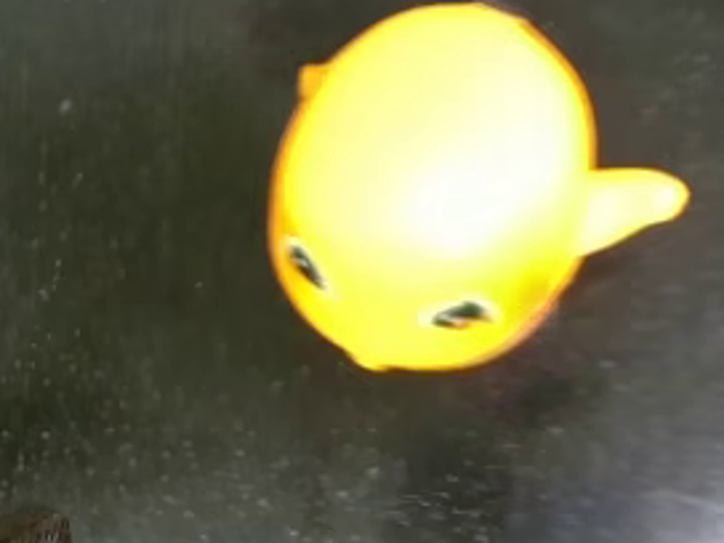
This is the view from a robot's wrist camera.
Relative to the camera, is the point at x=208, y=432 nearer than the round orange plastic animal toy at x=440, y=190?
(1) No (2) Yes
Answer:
(1)
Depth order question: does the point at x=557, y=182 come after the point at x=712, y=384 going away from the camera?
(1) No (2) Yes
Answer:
(1)
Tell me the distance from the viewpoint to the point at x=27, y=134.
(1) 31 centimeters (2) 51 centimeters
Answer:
(1)
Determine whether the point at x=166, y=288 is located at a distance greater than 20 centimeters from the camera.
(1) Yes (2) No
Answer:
(1)
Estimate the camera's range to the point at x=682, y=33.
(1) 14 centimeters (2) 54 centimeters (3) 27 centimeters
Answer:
(3)
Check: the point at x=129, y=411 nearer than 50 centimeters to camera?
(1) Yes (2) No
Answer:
(1)
